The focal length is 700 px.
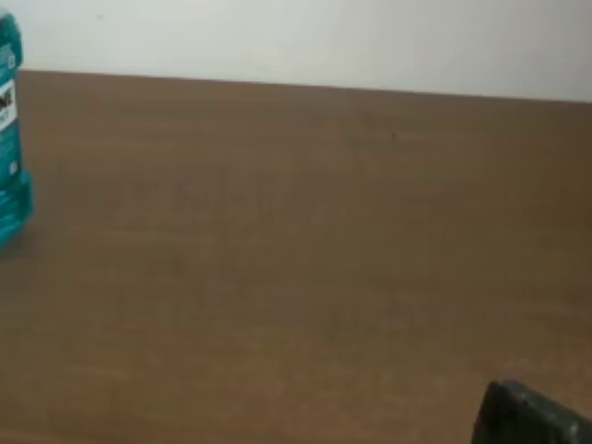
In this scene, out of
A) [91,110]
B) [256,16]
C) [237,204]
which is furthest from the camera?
[256,16]

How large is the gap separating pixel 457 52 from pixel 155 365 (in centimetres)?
42.9

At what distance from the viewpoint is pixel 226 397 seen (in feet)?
1.050

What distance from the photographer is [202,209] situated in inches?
17.44

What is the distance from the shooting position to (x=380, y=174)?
51.3cm

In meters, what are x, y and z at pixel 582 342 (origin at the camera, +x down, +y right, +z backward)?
(0.058, 0.138, -0.396)

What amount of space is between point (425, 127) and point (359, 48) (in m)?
0.095

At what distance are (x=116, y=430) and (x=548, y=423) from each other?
0.238 m

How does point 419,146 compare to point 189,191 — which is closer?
point 189,191

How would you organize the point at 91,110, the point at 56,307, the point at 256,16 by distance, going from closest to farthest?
the point at 56,307 → the point at 91,110 → the point at 256,16

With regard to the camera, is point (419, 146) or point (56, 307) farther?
point (419, 146)

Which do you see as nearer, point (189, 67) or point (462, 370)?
point (462, 370)

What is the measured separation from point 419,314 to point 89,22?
0.375 meters

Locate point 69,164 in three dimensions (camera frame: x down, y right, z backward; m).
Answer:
(-0.039, -0.157, -0.465)

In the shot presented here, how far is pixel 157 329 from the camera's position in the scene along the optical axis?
348 mm

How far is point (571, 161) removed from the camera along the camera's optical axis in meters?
0.569

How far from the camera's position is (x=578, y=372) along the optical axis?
0.377 metres

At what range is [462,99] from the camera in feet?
2.115

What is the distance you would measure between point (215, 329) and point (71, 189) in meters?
0.153

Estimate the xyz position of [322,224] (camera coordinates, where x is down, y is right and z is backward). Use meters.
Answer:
(0.001, 0.014, -0.449)

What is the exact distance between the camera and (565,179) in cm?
54.4

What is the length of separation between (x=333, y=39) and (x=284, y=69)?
49 mm

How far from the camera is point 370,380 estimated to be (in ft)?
1.134
